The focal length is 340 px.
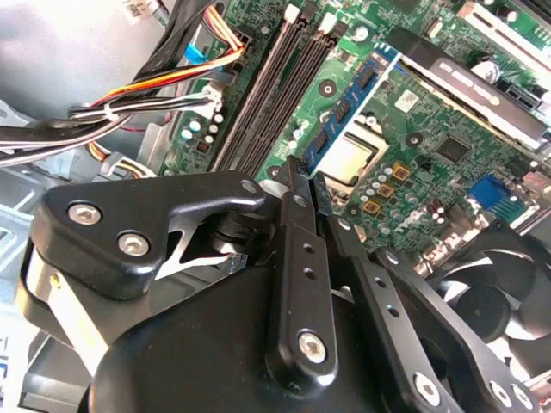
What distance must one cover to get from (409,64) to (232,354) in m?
0.148

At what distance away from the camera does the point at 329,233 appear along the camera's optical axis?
0.401 feet

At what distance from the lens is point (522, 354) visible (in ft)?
0.592

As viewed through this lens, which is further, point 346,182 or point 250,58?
point 346,182

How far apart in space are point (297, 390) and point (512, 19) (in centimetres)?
23.1

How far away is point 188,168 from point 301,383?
0.756 feet

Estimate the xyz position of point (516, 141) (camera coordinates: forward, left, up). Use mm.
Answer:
(171, -123, 32)

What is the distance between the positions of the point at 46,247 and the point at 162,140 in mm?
207

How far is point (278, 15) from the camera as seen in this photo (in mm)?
204

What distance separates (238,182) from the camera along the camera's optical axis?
0.117 metres

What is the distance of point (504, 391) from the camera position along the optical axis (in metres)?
0.081

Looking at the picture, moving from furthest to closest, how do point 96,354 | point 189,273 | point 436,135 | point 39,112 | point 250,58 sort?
point 189,273 > point 39,112 > point 436,135 > point 250,58 > point 96,354

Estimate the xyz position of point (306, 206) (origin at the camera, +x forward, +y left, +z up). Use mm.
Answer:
(127, -12, -1)

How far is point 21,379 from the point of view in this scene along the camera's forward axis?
7.20 inches

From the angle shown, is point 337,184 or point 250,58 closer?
point 250,58

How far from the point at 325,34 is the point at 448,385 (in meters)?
0.187

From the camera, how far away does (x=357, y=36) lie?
211mm

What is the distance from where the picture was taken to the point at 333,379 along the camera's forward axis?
0.064m

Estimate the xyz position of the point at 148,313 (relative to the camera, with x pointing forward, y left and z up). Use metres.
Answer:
(0.075, 0.028, -0.024)

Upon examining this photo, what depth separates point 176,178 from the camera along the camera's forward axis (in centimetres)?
10.3

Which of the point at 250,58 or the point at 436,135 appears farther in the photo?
the point at 436,135

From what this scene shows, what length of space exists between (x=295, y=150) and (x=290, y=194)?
0.445 ft

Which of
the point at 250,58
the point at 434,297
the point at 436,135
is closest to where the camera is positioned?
the point at 434,297
